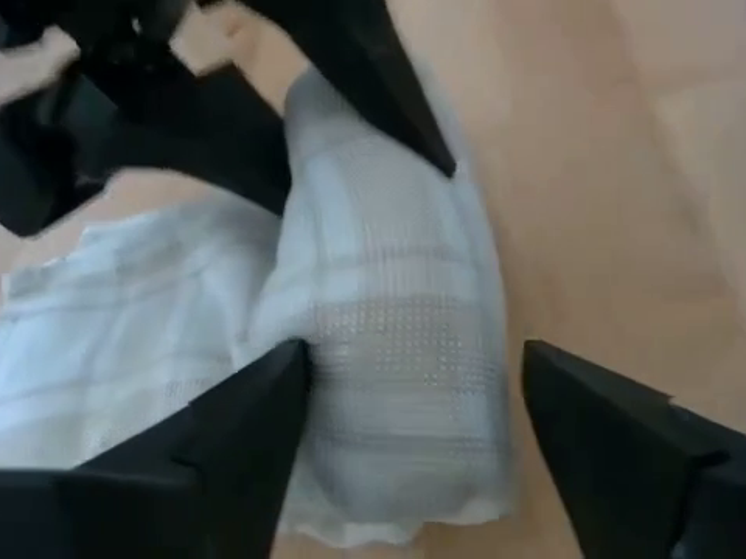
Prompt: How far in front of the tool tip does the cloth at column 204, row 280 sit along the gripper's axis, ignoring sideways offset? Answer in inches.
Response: 4.2 in or so.

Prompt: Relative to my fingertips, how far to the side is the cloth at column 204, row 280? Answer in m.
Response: That's 0.080 m left.

